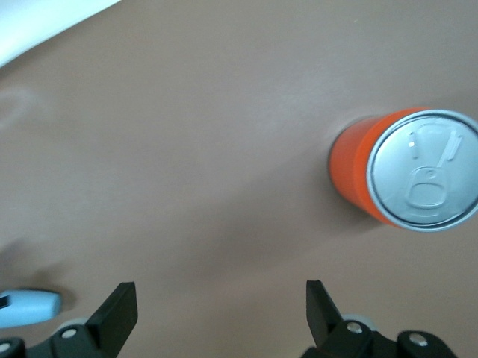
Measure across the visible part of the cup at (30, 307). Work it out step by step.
Physical size ≈ 7.6 cm
Edge pixels: (30, 289), (30, 324)
Apparent size = 324 - 289 = 35 px
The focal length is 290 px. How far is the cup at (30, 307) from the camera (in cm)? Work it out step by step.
Distance = focal length × physical size / apparent size = 290 × 7.6 / 35 = 63.0 cm
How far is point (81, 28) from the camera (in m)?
0.60
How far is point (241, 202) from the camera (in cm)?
61.5
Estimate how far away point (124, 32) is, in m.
0.59
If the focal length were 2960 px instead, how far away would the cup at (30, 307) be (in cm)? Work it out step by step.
Distance = focal length × physical size / apparent size = 2960 × 7.6 / 35 = 642.7 cm
